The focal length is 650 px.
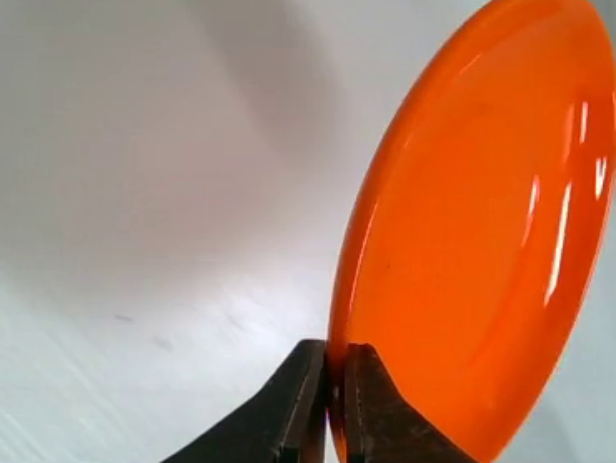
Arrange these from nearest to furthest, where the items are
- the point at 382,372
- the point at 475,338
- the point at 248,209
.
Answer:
the point at 382,372 → the point at 475,338 → the point at 248,209

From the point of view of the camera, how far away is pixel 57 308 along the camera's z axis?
250 mm

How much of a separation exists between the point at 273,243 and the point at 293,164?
36 millimetres

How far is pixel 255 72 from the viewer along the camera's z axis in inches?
10.79

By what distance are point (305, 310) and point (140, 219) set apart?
90 millimetres

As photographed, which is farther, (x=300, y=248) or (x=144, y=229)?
(x=300, y=248)

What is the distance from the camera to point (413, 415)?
0.096 metres

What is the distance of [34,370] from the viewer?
250 mm

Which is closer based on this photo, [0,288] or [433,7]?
[0,288]

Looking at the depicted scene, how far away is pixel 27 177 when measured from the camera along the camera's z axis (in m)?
0.237

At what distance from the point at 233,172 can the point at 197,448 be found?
0.653ft

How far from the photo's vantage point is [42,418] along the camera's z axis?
0.254m

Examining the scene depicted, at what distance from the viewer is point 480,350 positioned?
0.644 feet

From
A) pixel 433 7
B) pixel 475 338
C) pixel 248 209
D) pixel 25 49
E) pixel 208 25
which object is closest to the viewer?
pixel 475 338

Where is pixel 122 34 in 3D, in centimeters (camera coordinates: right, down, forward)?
(-6.6, -7.0, 24.5)

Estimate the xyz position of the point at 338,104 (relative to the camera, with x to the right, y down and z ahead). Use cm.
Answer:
(1.4, -5.7, 29.7)

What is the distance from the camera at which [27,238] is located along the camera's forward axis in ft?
0.789

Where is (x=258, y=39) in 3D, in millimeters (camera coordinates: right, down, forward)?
(-19, -77, 272)

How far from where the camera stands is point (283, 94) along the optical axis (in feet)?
0.927

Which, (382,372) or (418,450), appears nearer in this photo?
(418,450)

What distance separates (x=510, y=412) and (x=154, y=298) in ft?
0.484

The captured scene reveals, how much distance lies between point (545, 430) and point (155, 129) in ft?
1.098

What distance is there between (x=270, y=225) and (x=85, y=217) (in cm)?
7.8
